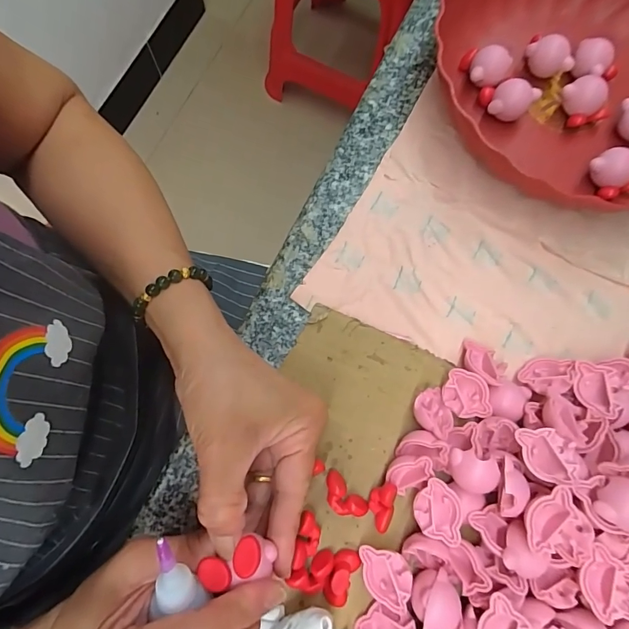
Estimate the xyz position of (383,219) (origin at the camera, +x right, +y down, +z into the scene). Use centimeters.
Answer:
(5.3, -7.2, 31.1)

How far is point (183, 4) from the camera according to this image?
48.18 inches

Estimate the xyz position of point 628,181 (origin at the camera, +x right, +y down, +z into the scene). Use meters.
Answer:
(0.238, -0.101, 0.309)

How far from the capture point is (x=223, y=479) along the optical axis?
0.194m

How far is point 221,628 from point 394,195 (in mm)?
285

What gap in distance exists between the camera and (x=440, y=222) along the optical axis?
0.314m

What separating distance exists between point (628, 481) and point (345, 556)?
6.60 inches

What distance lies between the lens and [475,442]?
0.816 ft

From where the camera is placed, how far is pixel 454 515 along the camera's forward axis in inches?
9.52

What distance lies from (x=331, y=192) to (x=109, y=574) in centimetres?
27.4

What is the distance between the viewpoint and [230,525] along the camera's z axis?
19.4 centimetres

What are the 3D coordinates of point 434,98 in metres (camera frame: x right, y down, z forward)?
(0.101, -0.182, 0.343)

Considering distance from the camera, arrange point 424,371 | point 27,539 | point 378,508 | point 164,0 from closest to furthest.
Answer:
point 27,539 < point 378,508 < point 424,371 < point 164,0

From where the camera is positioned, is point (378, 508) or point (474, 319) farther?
point (474, 319)

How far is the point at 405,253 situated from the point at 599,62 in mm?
223

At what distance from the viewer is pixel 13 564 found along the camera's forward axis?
20.4 cm

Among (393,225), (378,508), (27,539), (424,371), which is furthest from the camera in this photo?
(393,225)

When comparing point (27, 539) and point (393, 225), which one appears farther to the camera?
point (393, 225)

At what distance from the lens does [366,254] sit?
0.995 feet

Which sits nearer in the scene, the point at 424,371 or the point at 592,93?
the point at 424,371

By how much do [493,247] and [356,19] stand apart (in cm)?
145.7

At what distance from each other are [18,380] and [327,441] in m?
0.175

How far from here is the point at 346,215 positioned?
0.313 meters
